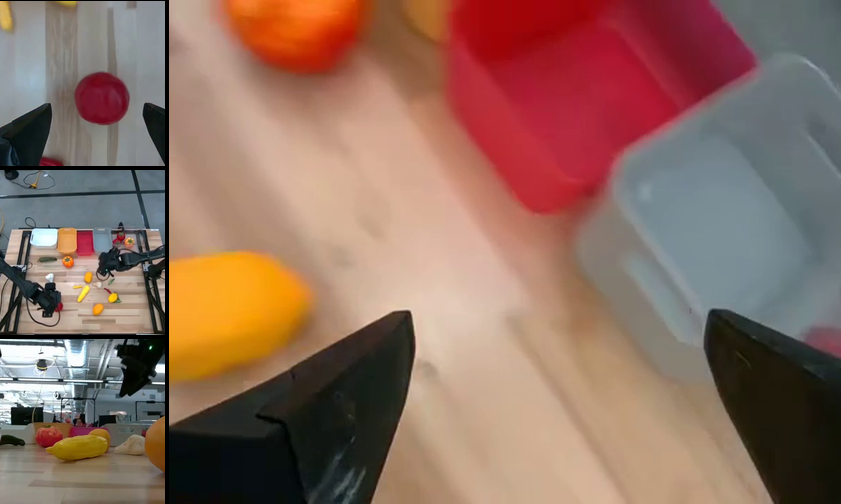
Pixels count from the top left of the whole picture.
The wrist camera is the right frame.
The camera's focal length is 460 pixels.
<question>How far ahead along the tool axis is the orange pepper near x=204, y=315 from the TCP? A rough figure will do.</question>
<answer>About 7 centimeters along the axis.</answer>
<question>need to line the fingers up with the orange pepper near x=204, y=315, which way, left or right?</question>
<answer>Left.</answer>
